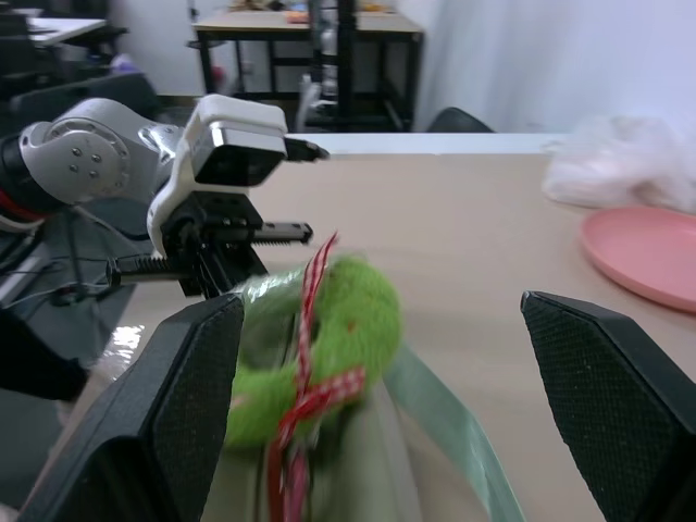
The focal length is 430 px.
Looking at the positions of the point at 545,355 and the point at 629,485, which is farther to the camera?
the point at 545,355

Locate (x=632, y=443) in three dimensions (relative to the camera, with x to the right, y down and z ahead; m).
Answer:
(0.044, 0.028, 0.066)

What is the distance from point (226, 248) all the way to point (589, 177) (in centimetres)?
53.8

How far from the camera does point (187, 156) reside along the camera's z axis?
0.23m

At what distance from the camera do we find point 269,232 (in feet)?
0.90

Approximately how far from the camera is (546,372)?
0.09 meters

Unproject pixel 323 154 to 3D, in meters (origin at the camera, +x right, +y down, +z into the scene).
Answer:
(-0.015, -0.075, 0.312)

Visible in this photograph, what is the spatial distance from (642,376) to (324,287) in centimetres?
15.1

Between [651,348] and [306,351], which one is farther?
[306,351]

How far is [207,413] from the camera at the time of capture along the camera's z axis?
0.08 m

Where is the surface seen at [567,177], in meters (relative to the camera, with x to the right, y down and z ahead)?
(0.311, -0.114, 0.599)

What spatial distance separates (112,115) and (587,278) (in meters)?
0.46

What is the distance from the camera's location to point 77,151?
0.934 ft

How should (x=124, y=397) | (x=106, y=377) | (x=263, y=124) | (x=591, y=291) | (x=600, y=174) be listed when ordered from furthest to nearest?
(x=600, y=174), (x=591, y=291), (x=106, y=377), (x=263, y=124), (x=124, y=397)

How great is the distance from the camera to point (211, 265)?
0.762ft

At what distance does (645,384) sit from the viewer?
0.06 m

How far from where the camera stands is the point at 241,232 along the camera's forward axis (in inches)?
9.77

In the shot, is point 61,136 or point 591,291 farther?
point 591,291

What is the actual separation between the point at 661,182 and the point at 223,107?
58.7 centimetres

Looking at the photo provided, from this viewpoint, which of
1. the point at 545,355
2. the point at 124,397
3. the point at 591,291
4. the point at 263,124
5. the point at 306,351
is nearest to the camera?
the point at 124,397

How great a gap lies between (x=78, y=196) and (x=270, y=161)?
6.39 inches

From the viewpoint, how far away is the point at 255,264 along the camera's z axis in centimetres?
24.9

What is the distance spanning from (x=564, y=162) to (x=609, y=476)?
0.66 m
